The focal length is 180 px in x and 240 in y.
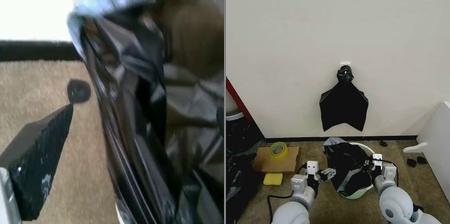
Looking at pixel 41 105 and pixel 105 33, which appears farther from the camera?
pixel 41 105

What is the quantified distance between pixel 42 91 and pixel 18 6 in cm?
15.4

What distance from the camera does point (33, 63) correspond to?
1.699 ft

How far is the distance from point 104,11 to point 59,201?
306mm

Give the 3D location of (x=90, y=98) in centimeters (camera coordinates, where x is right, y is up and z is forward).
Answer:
(-5.6, 2.8, 49.9)

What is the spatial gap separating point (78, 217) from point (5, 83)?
0.310 metres

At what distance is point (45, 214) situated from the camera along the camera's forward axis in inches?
14.77

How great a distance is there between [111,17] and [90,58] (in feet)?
0.134

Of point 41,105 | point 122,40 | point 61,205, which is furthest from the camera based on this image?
point 41,105

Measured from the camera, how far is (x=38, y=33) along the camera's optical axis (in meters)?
0.472

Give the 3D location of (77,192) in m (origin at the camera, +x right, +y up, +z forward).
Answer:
(-0.072, -0.129, 0.398)

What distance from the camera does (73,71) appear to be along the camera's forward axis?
526 millimetres

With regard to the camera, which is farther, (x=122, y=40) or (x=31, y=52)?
(x=31, y=52)

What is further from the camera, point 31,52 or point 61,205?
point 31,52

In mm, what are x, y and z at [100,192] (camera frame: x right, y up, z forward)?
(-24, -133, 402)

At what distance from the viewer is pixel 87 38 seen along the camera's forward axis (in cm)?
20.9

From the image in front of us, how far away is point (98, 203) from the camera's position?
39.3cm

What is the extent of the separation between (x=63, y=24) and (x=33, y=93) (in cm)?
15.0

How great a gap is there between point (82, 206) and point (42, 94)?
0.772 ft

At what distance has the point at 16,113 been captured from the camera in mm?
455

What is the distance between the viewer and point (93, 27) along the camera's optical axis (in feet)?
0.672

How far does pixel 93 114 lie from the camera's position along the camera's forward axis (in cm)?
48.1

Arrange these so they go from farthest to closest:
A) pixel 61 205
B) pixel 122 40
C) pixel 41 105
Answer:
pixel 41 105
pixel 61 205
pixel 122 40
